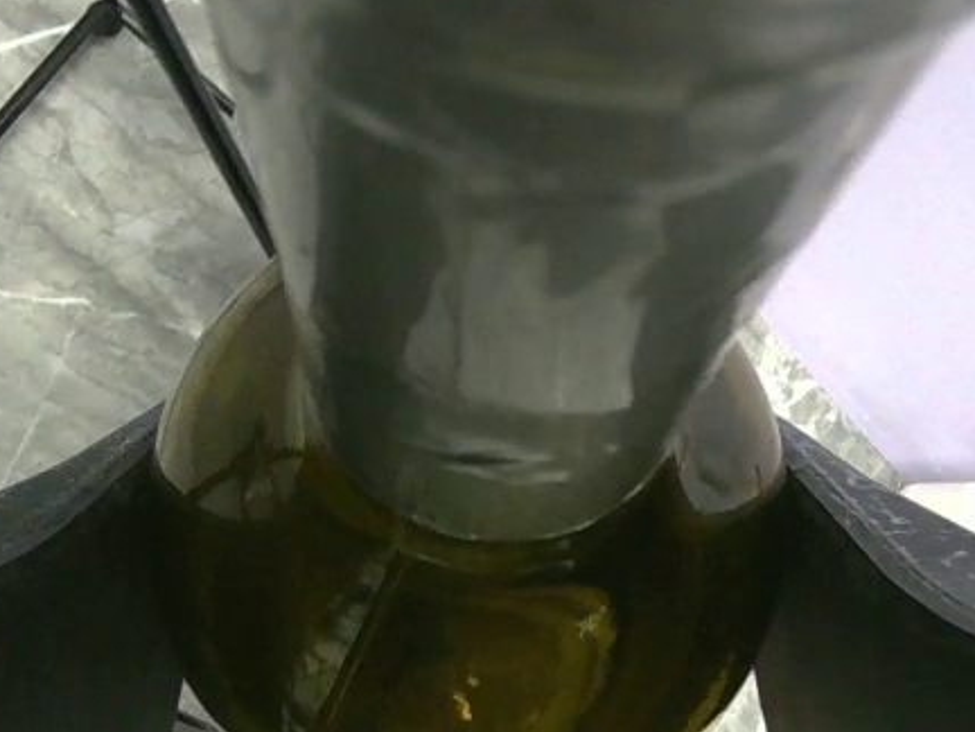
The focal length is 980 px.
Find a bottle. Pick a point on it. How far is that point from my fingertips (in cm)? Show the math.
Where the fingertips would meet: at (483, 419), depth ≈ 14.9 cm
Bottle: at (463, 683), depth ≈ 9.7 cm
Forward = object depth − fingertip depth = 9.7 − 14.9 = -5.2 cm
Right of the fingertips ≈ 0.0 cm
Down from the fingertips ≈ 2.0 cm
Total distance = √(forward² + right² + down²) = √((-5.2)² + 0.0² + 2.0²) = 5.6 cm
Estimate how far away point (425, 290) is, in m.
0.07
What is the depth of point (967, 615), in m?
0.07
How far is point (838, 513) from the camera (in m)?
0.10
